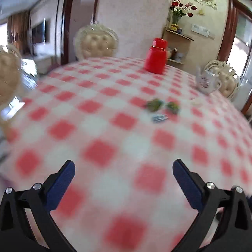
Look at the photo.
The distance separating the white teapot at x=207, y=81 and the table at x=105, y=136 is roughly 68.8 centimeters.
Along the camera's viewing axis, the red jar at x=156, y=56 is 61.3 centimeters out.
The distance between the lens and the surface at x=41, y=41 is 205.1 centimeters.
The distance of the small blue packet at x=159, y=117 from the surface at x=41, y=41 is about 377.4 centimeters.
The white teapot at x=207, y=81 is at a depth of 56.9 centimeters.
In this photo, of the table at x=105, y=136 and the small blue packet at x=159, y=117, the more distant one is the small blue packet.
